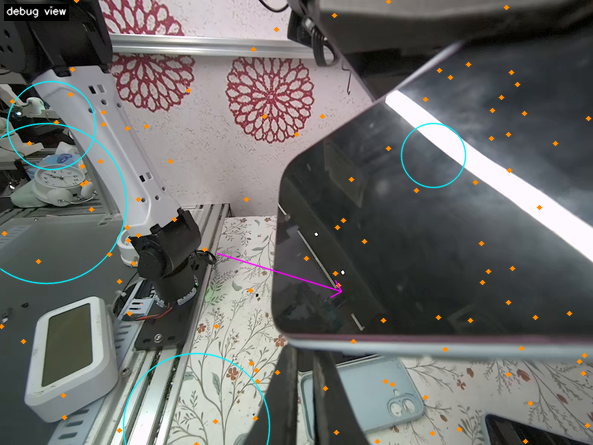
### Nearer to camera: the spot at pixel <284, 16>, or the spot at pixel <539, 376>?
The spot at pixel <539, 376>.

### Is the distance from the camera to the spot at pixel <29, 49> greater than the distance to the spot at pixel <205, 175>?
Nope.

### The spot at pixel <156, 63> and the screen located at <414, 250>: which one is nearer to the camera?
The screen located at <414, 250>.

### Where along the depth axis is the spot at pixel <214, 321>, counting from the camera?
424 mm.

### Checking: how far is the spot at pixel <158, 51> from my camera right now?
520 mm.

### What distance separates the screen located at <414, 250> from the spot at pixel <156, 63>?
682 mm.

